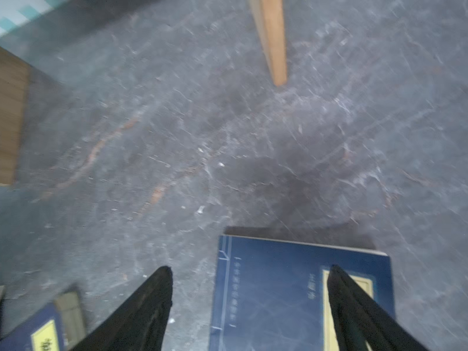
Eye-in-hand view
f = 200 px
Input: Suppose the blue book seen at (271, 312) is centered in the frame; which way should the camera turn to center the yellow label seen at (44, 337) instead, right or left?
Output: left
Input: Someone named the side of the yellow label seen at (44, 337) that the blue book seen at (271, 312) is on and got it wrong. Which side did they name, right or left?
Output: left
